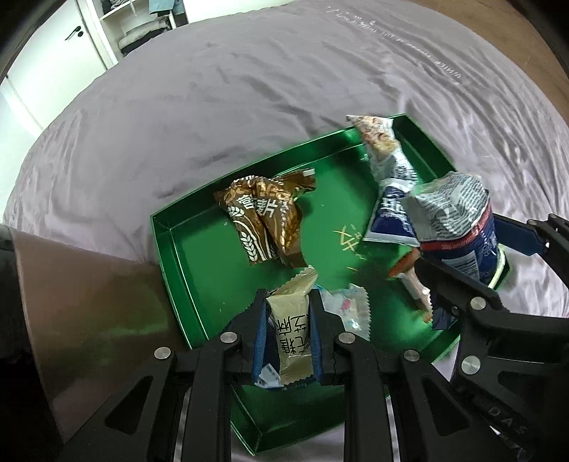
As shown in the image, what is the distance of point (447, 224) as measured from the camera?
0.257 feet

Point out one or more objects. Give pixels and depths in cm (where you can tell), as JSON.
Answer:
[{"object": "beige packet", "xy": [293, 334], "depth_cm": 10.0}, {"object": "brown packet", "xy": [262, 220], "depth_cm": 14.7}, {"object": "small clear wrapper", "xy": [346, 309]}, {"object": "lilac bedsheet", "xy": [249, 89], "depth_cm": 23.4}, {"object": "white noodle-print packet", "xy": [380, 142], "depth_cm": 16.6}, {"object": "green tray", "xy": [167, 227], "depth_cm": 18.7}]

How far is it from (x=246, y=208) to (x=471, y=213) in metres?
0.131

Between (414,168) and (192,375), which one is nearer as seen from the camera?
(192,375)

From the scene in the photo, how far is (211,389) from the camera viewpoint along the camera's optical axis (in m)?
0.051

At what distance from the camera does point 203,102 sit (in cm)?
23.2

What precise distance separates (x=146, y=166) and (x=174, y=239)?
0.335 ft

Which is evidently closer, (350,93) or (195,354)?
(195,354)

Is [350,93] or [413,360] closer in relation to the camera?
[413,360]

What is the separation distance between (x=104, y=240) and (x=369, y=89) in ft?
1.227

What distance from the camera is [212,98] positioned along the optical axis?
233 millimetres

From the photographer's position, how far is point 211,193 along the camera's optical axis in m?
0.180

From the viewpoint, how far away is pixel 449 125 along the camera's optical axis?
0.207m

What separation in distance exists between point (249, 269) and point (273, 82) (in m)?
0.241

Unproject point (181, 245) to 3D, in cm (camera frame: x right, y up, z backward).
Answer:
(-9.6, -0.6, -18.6)

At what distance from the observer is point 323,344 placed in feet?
0.246

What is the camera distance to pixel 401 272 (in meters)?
0.160

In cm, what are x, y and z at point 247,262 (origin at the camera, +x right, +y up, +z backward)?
(-3.2, -2.0, -17.9)
